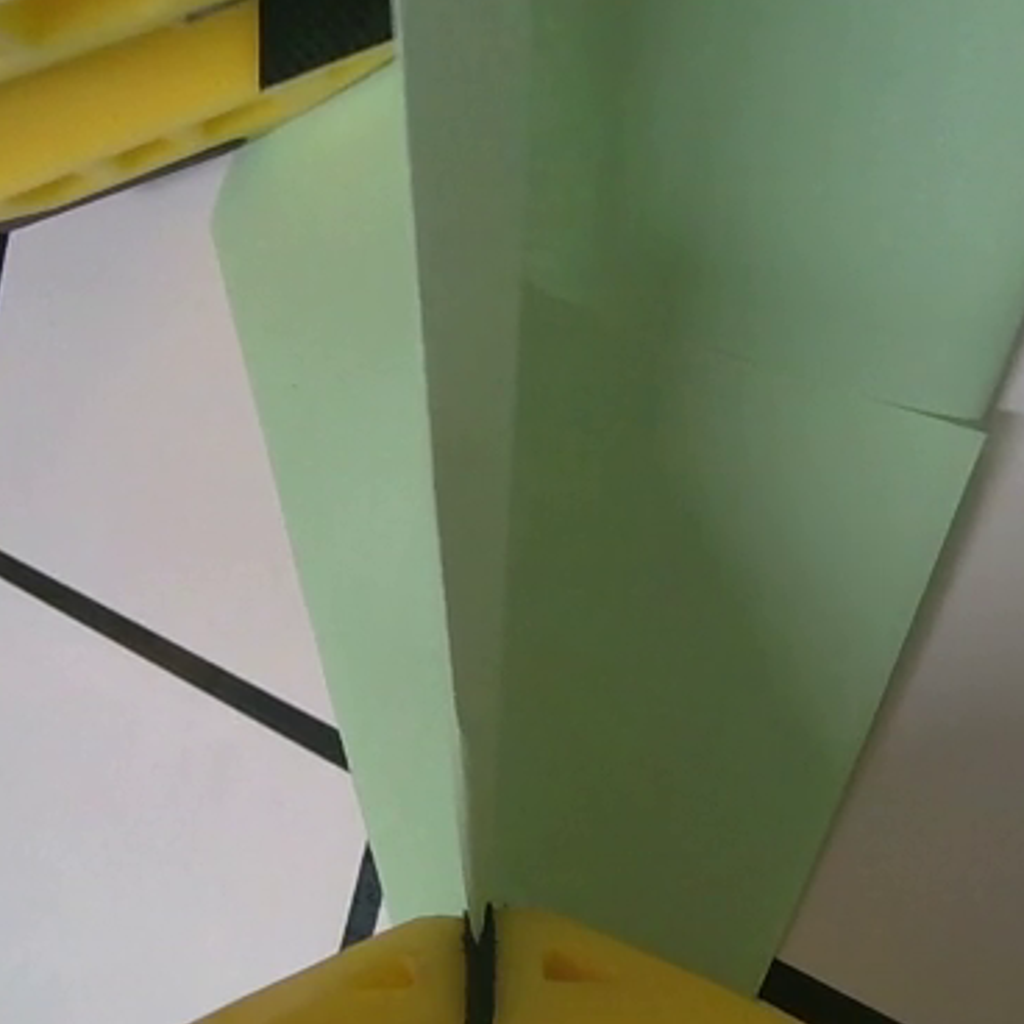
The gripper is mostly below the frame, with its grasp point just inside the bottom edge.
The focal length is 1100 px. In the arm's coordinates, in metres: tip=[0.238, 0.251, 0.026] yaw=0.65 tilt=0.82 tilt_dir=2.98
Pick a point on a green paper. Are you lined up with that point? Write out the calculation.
Green paper: at (313, 201)
Going straight down, the gripper lands at: (582, 941)
Gap right in the picture ≈ -0.031 m
Gap up in the picture ≈ 0.081 m
Picture right, in the arm's axes = (cos(yaw), sin(yaw)) = (cos(0.65), sin(0.65)) = (0.796, 0.605)
Picture up, in the arm's axes = (-sin(yaw), cos(yaw)) = (-0.605, 0.796)
Move = gap right × picture right + gap up × picture up = -0.031 × (0.796, 0.605) + 0.081 × (-0.605, 0.796) = (-0.074, 0.046) m
Target = tip + move = (0.238, 0.251) + (-0.074, 0.046) = (0.164, 0.297) m
Distance to move = √((-0.074)² + 0.046²) = 0.087 m
Lined up (within 0.02 m)? 0.087 ≥ 0.02, so no
